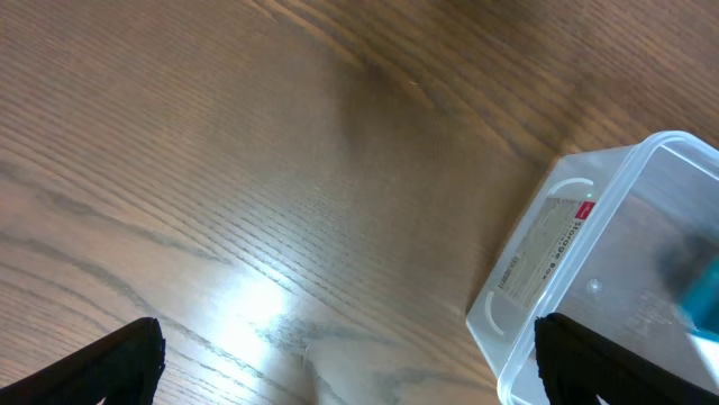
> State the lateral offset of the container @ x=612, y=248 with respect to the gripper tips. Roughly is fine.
right by 8 inches
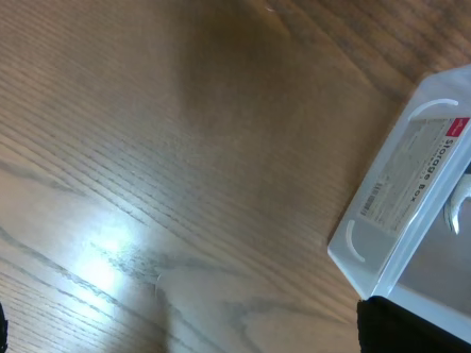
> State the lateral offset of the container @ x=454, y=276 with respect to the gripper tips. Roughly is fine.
right by 9 inches
